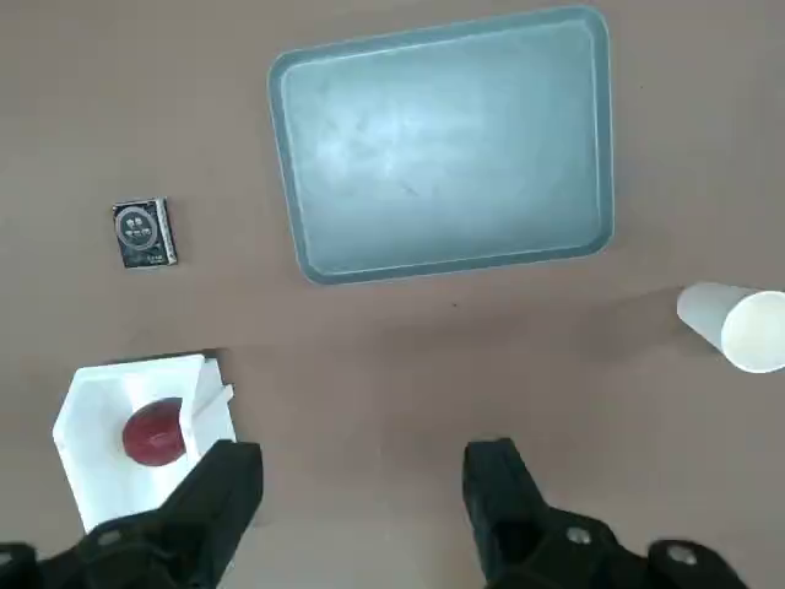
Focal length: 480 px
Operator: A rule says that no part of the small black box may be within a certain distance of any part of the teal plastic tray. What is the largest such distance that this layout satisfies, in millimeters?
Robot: 135 millimetres
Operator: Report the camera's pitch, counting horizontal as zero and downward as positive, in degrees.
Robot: 76°
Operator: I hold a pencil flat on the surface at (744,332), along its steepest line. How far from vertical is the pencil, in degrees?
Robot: 80°
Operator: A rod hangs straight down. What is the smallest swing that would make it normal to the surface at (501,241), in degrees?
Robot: 1°
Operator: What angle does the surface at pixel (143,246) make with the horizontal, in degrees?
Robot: 6°
